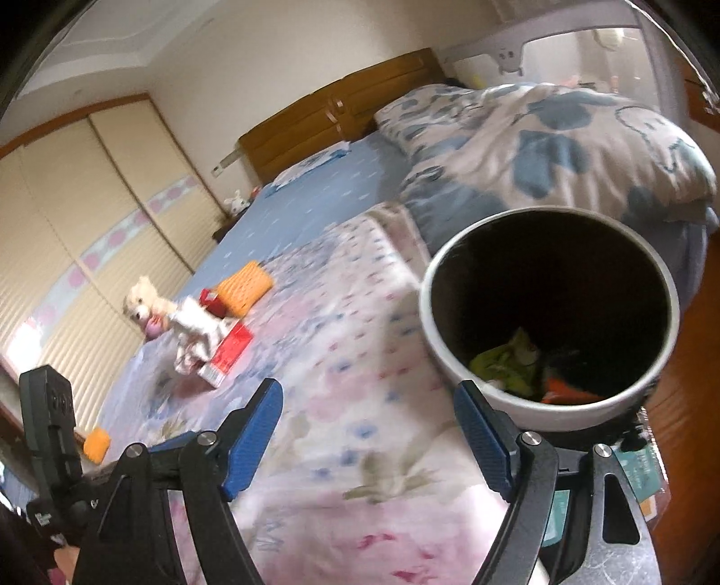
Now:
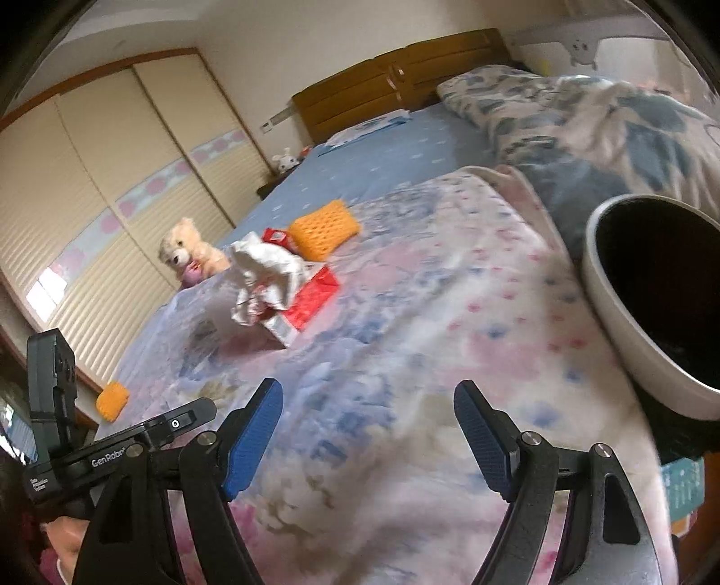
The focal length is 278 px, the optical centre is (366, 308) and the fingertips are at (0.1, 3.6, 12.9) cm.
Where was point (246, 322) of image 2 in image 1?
[185, 372]
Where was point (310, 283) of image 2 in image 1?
[229, 337]
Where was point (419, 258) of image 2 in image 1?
[307, 308]
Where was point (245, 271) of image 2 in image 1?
[179, 333]
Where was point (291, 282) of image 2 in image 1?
[210, 340]
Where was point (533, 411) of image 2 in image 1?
[357, 427]
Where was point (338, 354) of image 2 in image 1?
[246, 390]
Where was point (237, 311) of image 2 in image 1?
[178, 364]
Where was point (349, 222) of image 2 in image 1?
[262, 279]
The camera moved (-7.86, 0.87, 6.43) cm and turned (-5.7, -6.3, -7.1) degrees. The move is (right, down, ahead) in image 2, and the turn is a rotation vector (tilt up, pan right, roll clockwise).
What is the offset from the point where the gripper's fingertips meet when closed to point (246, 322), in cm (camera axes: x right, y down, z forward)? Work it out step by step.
Match in image 1: (185, 372)
Lens distortion: too large to triangulate
Depth by eye ≈ 22.5 cm
Right of the camera ≈ -10.3 cm
Down from the camera ≈ 1.2 cm
From the fingertips = (right, down, depth) - fingertips = (-10.3, 1.2, 22.5) - (0.1, 3.6, 12.9) = (-10.4, -2.4, 9.6) cm
Is that point where the fingertips would close? no
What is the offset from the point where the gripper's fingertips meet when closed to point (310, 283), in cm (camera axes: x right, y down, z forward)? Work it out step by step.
Match in image 1: (229, 337)
Lens distortion: too large to triangulate
Depth by eye ≈ 25.2 cm
Right of the camera = (x - centre x) · depth / focal length = (310 - 366) · 25.2 / 278 = -5.1 cm
Down from the camera = (y - centre y) · depth / focal length = (283 - 308) · 25.2 / 278 = -2.3 cm
From the fingertips = (right, down, depth) - fingertips = (-5.1, -2.3, 25.2) - (0.1, 3.6, 12.9) = (-5.2, -5.9, 12.3) cm
Is that point where the fingertips would close? no
